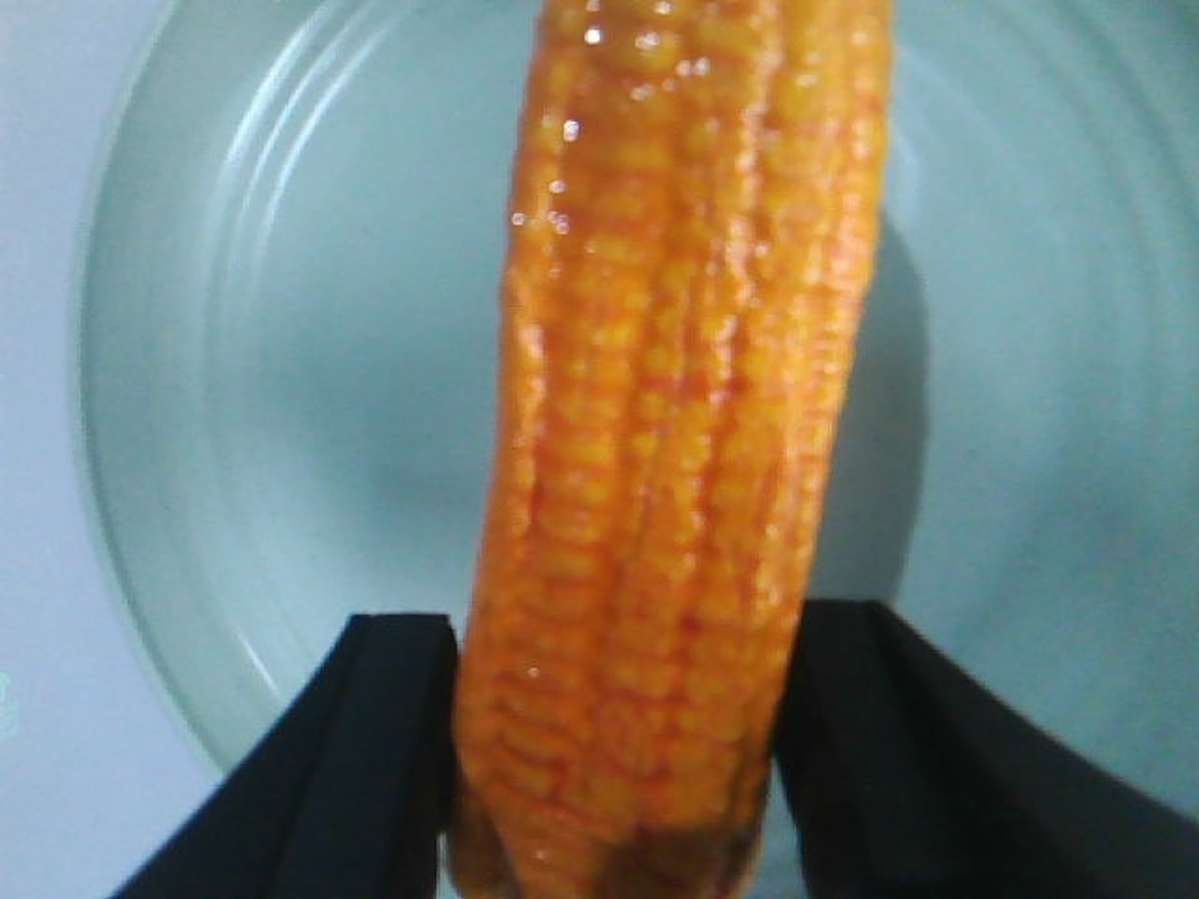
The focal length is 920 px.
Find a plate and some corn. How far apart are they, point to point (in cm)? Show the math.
Plate: at (265, 375), depth ≈ 18.2 cm
Corn: at (675, 471), depth ≈ 9.6 cm
Gap across the image ≈ 7.5 cm
Depth gap = 18.2 - 9.6 = 8.6 cm
Straight-line distance = √(gap across the image² + depth gap²) = √(7.5² + 8.6²) = 11.4 cm
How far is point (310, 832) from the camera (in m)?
0.080
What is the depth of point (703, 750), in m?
0.101
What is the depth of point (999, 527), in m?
0.144
